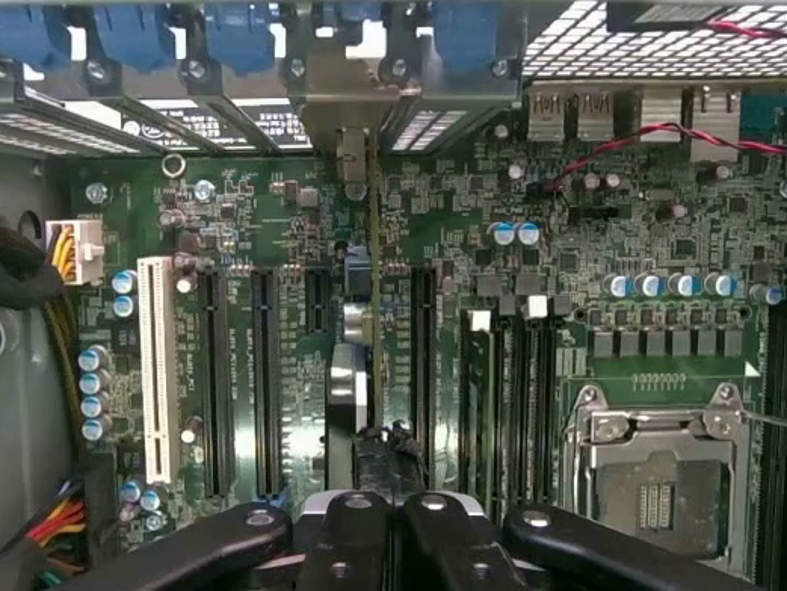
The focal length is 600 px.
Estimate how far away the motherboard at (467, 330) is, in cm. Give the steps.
Actual span ≈ 27.5 cm
Edge pixels: (79, 313), (768, 344)
Apparent span = √((768 - 79)² + (344 - 313)²) = 690 px
Depth = focal length · actual span / apparent span = 600 · 27.5 / 690 = 23.9 cm
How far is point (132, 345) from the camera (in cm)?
23.0
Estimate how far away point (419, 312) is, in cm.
23.2
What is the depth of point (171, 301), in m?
0.226
